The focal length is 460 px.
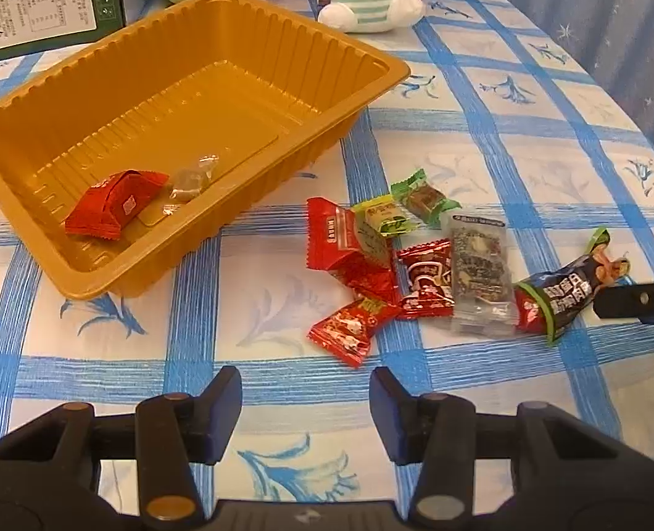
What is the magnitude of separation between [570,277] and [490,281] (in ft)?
0.203

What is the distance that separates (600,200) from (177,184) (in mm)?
339

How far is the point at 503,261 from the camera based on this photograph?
0.272 metres

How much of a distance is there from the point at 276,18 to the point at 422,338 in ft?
0.922

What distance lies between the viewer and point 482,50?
0.476 meters

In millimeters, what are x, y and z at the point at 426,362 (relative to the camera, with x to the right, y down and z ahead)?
(56, 54, 250)

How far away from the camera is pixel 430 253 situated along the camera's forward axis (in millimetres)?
276

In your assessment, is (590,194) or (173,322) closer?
(173,322)

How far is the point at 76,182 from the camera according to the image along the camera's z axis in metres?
0.306

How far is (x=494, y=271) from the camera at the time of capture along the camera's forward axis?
264 millimetres

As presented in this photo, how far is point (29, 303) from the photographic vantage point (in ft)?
0.810

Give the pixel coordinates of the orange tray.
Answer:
[29, 208]

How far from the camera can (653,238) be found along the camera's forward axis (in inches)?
12.75

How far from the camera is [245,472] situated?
20.6cm

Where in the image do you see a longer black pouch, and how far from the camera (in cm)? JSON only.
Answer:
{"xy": [566, 294], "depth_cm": 26.2}

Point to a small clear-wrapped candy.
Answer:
[192, 180]

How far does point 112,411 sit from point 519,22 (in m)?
0.676

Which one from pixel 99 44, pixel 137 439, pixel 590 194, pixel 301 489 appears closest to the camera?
pixel 137 439

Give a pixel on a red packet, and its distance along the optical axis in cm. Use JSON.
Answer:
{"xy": [115, 205], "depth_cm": 26.6}

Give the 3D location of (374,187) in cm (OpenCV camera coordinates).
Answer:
(3.5, -5.7, 32.9)

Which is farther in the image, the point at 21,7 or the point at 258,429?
the point at 21,7
